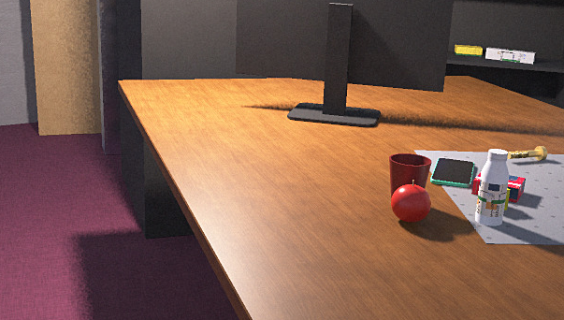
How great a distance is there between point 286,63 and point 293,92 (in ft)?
0.920

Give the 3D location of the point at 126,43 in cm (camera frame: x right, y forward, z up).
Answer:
(-58.5, 271.0, 43.9)

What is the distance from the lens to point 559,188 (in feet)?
4.313

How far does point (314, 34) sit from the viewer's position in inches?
68.50

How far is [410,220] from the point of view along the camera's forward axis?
3.629 feet

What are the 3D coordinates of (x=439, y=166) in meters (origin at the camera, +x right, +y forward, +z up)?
(0.312, 1.391, -0.012)

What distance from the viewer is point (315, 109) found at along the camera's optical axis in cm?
180.6

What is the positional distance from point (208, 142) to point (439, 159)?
0.486 meters

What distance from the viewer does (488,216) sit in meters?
1.117

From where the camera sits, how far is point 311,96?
6.572 feet

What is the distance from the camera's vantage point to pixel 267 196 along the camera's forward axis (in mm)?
1209

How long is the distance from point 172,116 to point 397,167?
0.725 meters

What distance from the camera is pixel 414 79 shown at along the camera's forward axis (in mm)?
1713

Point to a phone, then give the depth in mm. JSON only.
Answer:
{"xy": [453, 173], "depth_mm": 1348}

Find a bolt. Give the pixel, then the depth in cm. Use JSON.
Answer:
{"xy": [536, 153], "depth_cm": 147.5}
